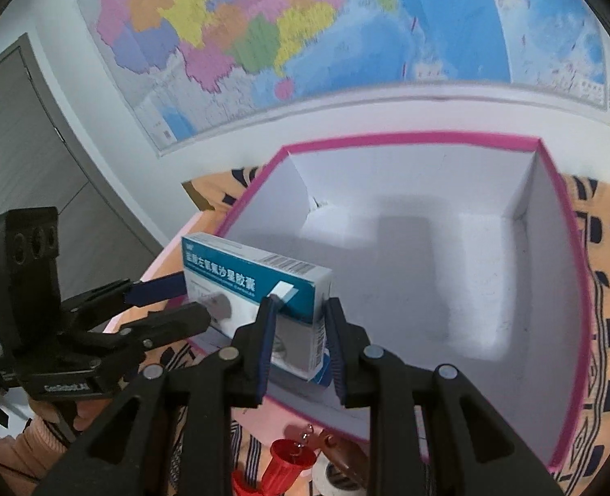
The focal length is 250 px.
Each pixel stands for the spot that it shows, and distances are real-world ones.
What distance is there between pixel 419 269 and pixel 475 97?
0.617ft

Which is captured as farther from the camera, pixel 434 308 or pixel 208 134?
pixel 208 134

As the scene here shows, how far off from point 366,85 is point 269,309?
25.3cm

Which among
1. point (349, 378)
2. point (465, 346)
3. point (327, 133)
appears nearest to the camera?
point (349, 378)

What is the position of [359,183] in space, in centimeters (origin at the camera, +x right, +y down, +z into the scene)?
(6.5, -7.5, 28.3)

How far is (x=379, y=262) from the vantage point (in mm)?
257

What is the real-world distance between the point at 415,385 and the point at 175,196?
87.2 cm

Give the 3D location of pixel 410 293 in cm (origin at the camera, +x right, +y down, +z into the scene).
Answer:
(10.0, 4.3, 22.0)

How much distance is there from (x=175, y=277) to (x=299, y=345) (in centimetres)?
11.5

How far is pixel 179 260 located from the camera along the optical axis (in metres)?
0.425

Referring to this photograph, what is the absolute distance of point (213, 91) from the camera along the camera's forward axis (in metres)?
0.331

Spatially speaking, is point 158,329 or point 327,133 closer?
point 158,329

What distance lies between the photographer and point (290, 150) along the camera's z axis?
288 mm

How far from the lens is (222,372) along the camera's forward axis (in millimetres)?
67

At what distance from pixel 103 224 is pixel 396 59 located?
56.27 inches

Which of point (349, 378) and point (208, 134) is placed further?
point (208, 134)

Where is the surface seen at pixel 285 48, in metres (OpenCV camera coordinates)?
(-0.022, -0.238, 0.228)

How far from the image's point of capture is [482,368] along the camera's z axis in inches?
5.80

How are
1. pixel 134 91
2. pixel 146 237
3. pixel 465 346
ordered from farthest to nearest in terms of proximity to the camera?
pixel 146 237, pixel 134 91, pixel 465 346

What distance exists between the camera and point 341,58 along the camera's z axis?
0.699ft

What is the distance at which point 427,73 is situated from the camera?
183 millimetres

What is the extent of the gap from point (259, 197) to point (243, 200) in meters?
0.022

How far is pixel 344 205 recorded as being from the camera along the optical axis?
32.7cm
